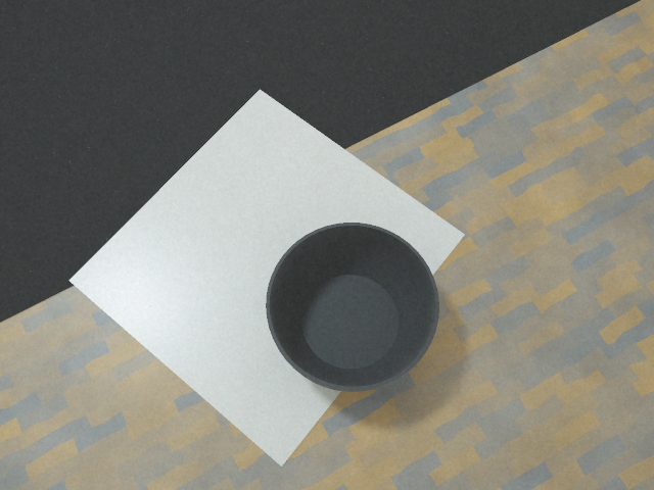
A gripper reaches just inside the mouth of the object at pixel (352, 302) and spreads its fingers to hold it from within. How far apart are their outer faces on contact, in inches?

5.6 in.

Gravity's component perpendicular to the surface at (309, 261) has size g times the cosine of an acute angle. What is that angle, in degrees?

65°.

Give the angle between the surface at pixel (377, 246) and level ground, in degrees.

74°.

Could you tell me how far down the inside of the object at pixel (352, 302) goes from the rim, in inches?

2.6 in.

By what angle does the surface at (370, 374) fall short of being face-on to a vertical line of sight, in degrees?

54°.

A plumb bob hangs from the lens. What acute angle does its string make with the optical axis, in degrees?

21°.

